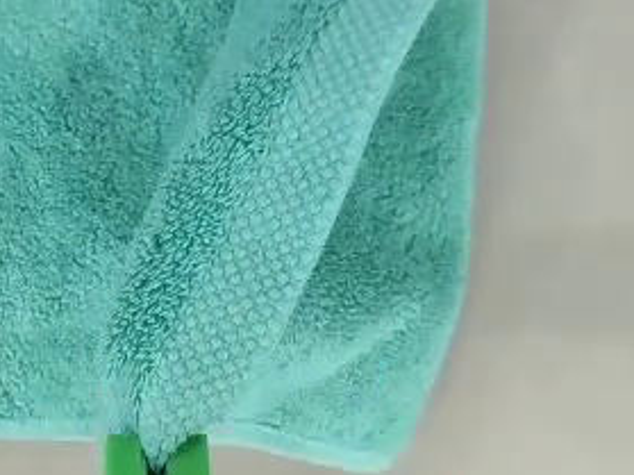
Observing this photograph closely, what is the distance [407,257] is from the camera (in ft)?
0.806

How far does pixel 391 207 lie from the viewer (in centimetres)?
23.9

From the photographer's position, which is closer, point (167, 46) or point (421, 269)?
point (167, 46)

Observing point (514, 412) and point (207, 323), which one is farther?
point (514, 412)

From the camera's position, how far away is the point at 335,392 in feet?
0.835

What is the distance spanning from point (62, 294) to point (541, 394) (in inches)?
6.45

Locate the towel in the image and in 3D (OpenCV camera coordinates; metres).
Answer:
[119,48], at (-0.055, -0.054, 0.224)

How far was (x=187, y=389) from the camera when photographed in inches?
5.87

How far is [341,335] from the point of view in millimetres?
244

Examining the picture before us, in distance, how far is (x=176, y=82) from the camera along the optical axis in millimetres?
229

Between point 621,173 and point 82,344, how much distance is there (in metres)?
0.181

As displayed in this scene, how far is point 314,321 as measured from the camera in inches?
9.41

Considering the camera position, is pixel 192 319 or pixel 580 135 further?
pixel 580 135

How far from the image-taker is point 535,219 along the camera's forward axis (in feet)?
0.848

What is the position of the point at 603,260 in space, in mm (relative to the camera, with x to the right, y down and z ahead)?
(97, 7, 266)

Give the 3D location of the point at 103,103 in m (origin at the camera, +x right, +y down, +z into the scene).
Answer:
(-0.060, -0.038, 0.226)

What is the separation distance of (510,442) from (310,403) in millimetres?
78
